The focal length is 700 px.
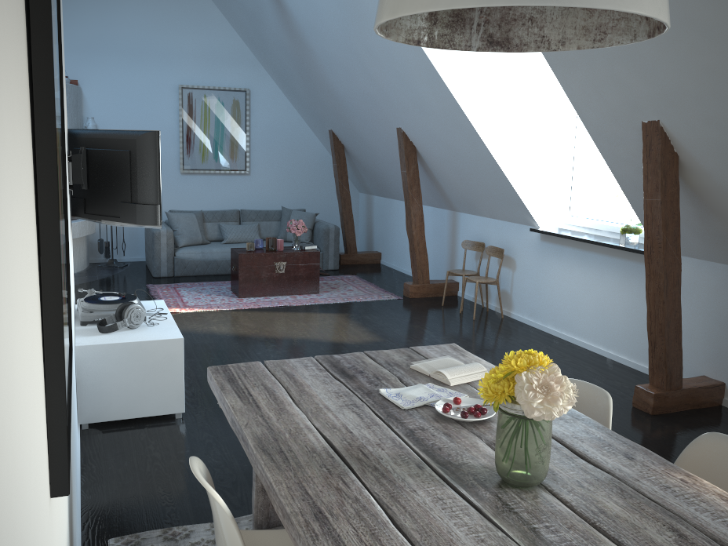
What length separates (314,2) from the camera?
677 cm

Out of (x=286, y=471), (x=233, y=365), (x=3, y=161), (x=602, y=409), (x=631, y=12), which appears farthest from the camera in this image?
(x=233, y=365)

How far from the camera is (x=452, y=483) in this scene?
6.13 ft

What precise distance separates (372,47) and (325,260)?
3.45 metres

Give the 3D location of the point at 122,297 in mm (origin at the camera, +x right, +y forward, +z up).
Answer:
(-1599, 4602, -164)

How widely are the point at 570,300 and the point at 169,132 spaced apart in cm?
598

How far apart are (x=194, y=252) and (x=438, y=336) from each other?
3805 millimetres

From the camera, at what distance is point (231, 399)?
2.43 m

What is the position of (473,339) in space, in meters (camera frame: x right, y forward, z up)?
(0.97, 6.19, -0.59)

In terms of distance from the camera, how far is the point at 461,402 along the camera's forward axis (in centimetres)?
243

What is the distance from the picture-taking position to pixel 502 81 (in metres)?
6.10

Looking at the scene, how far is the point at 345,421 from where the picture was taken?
227 centimetres

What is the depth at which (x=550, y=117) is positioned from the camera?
6.35 meters

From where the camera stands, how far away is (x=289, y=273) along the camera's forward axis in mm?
7685

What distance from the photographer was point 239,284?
749 cm

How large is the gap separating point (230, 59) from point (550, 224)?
5346mm

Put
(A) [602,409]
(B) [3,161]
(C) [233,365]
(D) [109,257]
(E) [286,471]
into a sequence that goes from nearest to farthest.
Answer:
(B) [3,161], (E) [286,471], (A) [602,409], (C) [233,365], (D) [109,257]

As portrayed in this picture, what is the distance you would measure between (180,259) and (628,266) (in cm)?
533

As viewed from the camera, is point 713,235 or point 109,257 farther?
point 109,257

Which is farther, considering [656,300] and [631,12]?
[656,300]

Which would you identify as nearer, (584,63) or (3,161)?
(3,161)

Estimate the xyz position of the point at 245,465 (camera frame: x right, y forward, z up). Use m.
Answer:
(-0.62, 3.65, -1.01)

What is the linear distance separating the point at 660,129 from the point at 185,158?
6.94m
